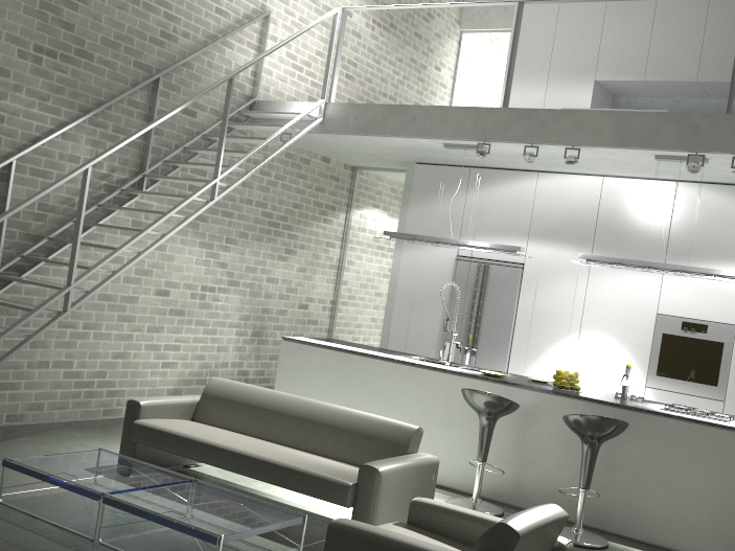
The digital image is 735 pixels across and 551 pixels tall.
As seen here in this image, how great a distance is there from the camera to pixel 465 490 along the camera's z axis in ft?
25.2

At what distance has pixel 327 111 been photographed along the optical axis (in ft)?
30.0

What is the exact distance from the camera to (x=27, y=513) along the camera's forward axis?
5.20 meters

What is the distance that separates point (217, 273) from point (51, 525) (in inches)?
183

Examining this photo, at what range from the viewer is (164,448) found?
620cm

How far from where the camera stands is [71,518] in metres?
5.27

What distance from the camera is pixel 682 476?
685cm

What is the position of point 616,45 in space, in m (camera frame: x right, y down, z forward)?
(3.03, -2.80, 11.48)

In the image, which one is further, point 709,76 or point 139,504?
point 709,76

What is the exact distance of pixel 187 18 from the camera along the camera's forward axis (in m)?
8.65

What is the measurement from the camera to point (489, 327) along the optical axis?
9676 mm

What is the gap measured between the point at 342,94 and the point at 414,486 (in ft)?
20.7

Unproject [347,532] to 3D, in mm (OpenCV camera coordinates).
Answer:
(-88, 1123, 4041)

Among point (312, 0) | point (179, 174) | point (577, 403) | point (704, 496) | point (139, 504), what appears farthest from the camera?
point (312, 0)

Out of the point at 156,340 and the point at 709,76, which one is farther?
the point at 709,76

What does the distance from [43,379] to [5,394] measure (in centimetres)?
38

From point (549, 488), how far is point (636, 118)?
3.05m

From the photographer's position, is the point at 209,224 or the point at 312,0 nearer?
the point at 209,224

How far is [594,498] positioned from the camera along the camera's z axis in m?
7.14

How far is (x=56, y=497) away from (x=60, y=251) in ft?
8.50

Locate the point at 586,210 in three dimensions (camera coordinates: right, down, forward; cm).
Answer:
(216, -64, 932)

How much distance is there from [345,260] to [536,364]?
3.01 m

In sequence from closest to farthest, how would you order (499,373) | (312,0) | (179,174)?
(499,373), (179,174), (312,0)
